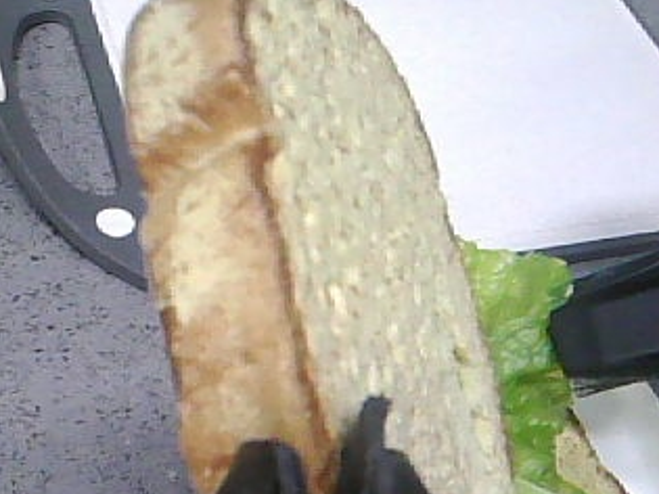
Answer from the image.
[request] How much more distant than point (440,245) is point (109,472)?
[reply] 0.158 metres.
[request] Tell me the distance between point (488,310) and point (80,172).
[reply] 0.194 metres.
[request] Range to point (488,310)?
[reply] 0.339 metres.
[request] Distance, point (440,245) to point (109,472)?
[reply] 0.201 metres.
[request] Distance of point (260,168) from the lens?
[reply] 0.128 metres.
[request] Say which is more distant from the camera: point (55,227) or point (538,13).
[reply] Point (538,13).
